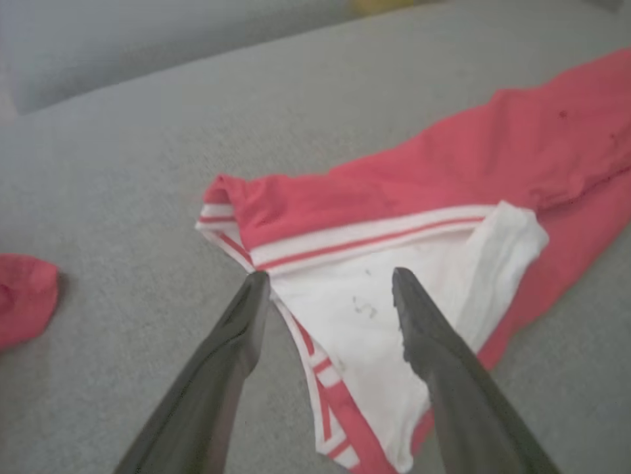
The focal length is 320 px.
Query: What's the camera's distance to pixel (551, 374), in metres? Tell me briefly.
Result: Pixel (551, 374) lies at roughly 0.165 metres from the camera.
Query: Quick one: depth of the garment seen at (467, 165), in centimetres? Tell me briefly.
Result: Relative to the camera, the garment seen at (467, 165) sits at a depth of 22.5 centimetres.
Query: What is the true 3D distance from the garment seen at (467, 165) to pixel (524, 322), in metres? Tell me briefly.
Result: The garment seen at (467, 165) and pixel (524, 322) are 0.112 metres apart.
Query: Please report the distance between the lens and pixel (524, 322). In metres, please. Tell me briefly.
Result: The estimated depth of pixel (524, 322) from the camera is 0.177 metres.
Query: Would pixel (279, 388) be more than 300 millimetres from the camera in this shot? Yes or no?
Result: No.
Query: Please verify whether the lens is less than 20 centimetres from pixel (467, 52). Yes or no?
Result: No.
